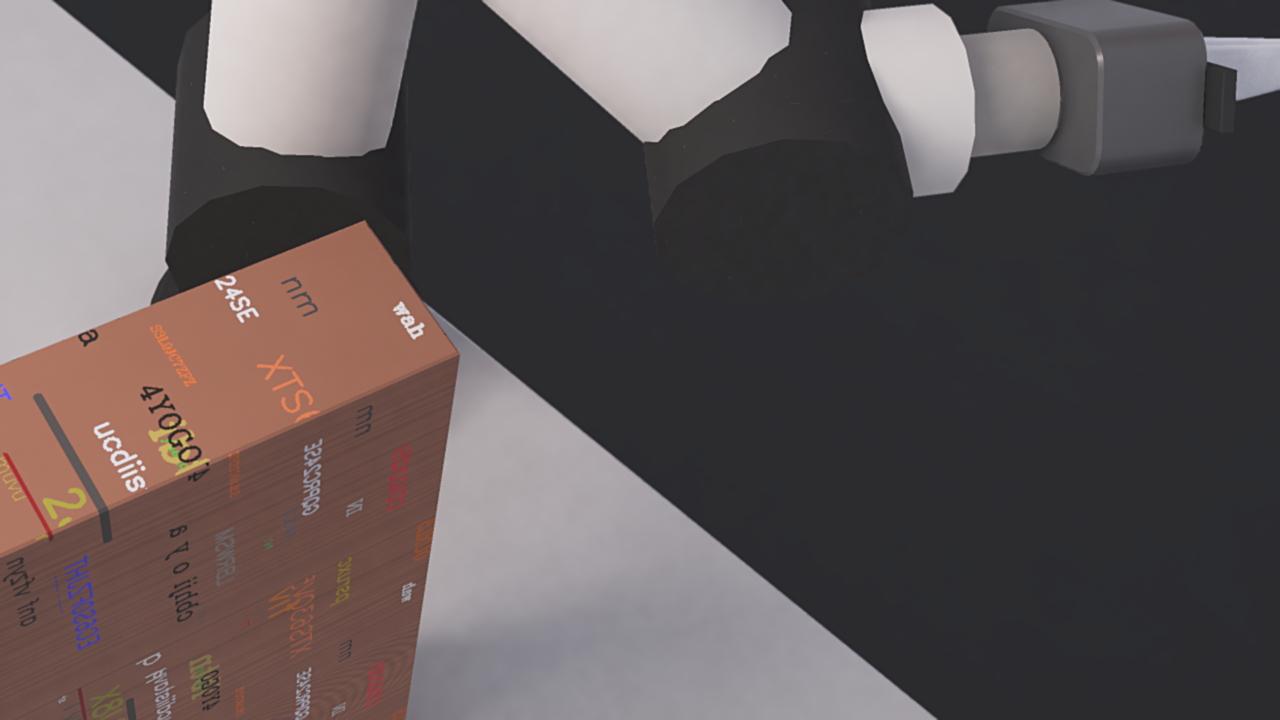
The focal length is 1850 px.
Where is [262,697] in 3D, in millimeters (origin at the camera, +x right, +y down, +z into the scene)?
(-130, 116, 637)

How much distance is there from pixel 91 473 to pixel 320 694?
200mm

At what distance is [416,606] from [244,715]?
2.74 inches

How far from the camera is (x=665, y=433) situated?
199.2 centimetres

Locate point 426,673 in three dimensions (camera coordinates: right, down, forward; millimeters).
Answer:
(-92, 135, 798)

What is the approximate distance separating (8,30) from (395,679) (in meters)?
0.46

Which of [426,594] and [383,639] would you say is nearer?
[383,639]

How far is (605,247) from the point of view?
83.70 inches

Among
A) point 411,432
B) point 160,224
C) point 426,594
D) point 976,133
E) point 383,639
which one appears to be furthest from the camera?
point 160,224

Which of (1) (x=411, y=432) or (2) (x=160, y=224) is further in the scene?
(2) (x=160, y=224)

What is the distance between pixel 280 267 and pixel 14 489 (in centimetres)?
10.1

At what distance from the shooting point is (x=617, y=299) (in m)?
2.09

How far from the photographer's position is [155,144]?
0.94 metres

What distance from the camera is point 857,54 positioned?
0.68 metres

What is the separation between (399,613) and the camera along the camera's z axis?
0.65 m

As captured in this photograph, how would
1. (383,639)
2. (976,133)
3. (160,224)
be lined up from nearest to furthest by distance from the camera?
(383,639)
(976,133)
(160,224)

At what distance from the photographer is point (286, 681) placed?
2.096 feet

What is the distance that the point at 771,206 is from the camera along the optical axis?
0.67 meters

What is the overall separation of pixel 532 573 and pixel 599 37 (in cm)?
28.9

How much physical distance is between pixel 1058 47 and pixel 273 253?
316mm

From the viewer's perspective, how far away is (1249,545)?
2035mm

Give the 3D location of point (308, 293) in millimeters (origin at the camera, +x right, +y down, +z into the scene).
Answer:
(-96, -19, 534)

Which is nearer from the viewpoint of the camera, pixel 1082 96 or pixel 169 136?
pixel 1082 96
